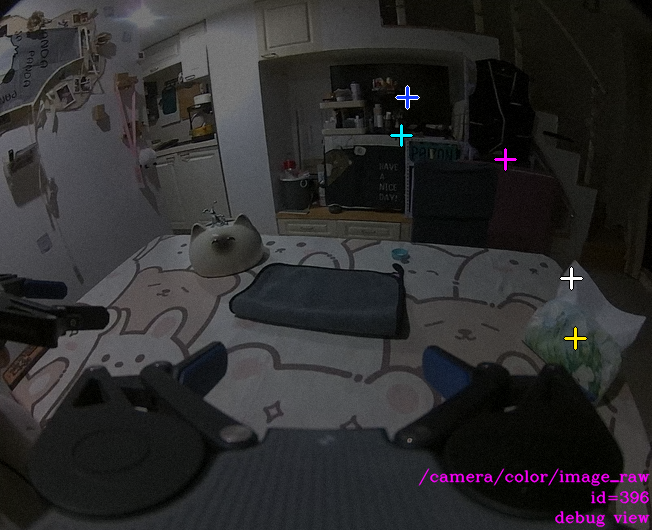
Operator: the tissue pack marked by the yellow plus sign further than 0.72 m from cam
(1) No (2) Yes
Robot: (1) No
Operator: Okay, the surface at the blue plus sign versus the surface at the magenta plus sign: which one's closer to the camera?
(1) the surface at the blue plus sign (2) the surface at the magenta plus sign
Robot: (2) the surface at the magenta plus sign
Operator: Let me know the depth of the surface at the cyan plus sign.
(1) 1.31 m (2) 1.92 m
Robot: (2) 1.92 m
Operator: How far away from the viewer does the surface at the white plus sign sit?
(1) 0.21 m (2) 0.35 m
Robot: (2) 0.35 m
